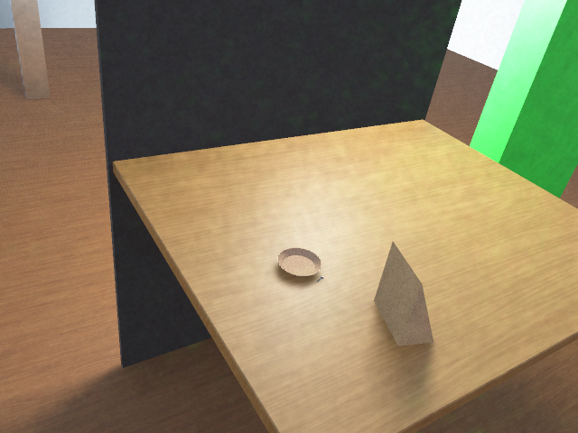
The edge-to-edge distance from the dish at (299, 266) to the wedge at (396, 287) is 0.114 m.
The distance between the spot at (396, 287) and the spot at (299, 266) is 0.207 m.
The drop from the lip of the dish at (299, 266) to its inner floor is 0.011 m.
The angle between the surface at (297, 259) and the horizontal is 2 degrees.
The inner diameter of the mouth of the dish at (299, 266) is 0.084 m.
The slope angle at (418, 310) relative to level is 90 degrees.
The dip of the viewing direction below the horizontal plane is 33 degrees.
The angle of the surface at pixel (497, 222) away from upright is 90 degrees.
